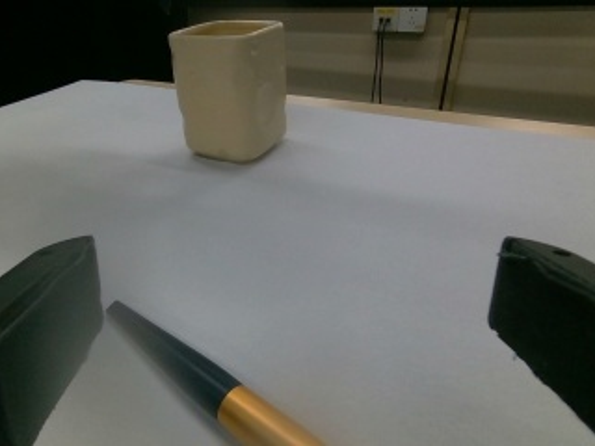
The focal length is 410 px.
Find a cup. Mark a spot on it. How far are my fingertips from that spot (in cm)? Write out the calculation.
Where the fingertips would meet: at (290, 245), depth: about 11.2 cm
Cup: at (229, 51), depth: about 30.8 cm
Forward = object depth - fingertip depth = 30.8 - 11.2 = 19.6 cm
Right of the fingertips: about -3.0 cm
Down from the fingertips: about -13.7 cm
Distance = sqrt(forward^2 + right^2 + down^2) = sqrt(19.6^2 + (-3.0)^2 + (-13.7)^2) = 24.1 cm
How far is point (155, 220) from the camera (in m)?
0.297
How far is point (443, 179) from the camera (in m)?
0.319
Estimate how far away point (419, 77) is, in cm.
140.8
